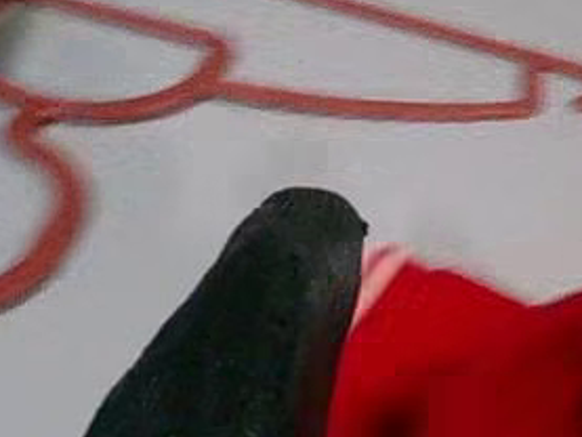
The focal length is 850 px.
the point at 505,154 camera range (cm): 26.0
measured distance the point at 255,383 to the point at 160,78 (cm): 20.2
the point at 160,78 depth (from camera) (cm): 25.8
the point at 255,383-the point at 530,7 closer to camera: point at 255,383
estimated depth of the point at 150,95 (cm): 24.4
